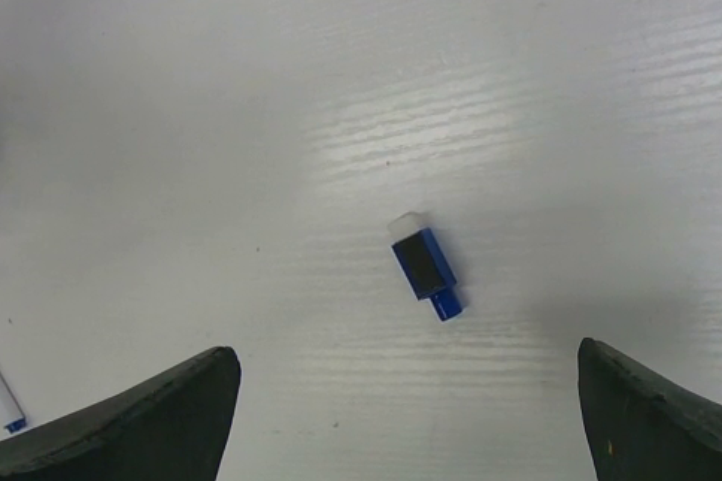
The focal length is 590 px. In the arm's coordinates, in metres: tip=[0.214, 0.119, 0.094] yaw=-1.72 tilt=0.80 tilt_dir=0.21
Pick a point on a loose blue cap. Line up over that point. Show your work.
Loose blue cap: at (428, 266)
Going straight down, the gripper lands at: (480, 309)
Error right in the image ≈ -0.015 m
Error up in the image ≈ 0.017 m
Image right, in the arm's axes = (cos(yaw), sin(yaw)) = (cos(-1.72), sin(-1.72)) = (-0.149, -0.989)
Image up, in the arm's axes = (-sin(yaw), cos(yaw)) = (0.989, -0.149)
Move = error right × image right + error up × image up = -0.015 × (-0.149, -0.989) + 0.017 × (0.989, -0.149) = (0.019, 0.012) m
New position = tip + move = (0.214, 0.119) + (0.019, 0.012) = (0.233, 0.131) m
Length of the move = √(0.019² + 0.012²) = 0.022 m
Lined up before the move (within 0.02 m)? 0.022 ≥ 0.02, so no
